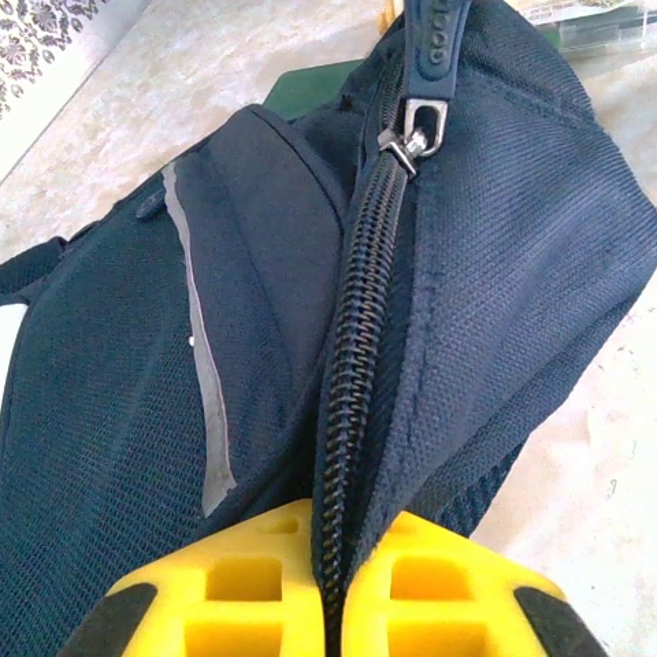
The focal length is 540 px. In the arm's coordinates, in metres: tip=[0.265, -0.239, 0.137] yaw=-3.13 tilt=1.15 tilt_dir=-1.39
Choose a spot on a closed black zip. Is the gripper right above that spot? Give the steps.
Closed black zip: pixel (359, 342)
Going straight down, the gripper lands at: (460, 637)
Gap right in the image: about 0.014 m, ignoring height (the point only appears left of the landing spot because of the viewpoint)
Gap up in the image: about 0.019 m
Image right, in the arm's axes = (cos(yaw), sin(yaw)) = (cos(-3.13), sin(-3.13)) = (-1.000, -0.012)
Image up, in the arm's axes = (-sin(yaw), cos(yaw)) = (0.012, -1.000)
Move = gap right * image right + gap up * image up = 0.014 * (-1.000, -0.012) + 0.019 * (0.012, -1.000) = (-0.014, -0.019) m
New position = tip + move = (0.265, -0.239) + (-0.014, -0.019) = (0.251, -0.258) m
Distance to move = sqrt((-0.014)^2 + (-0.019)^2) = 0.024 m
Lined up (within 0.02 m)? 0.024 >= 0.02, so no
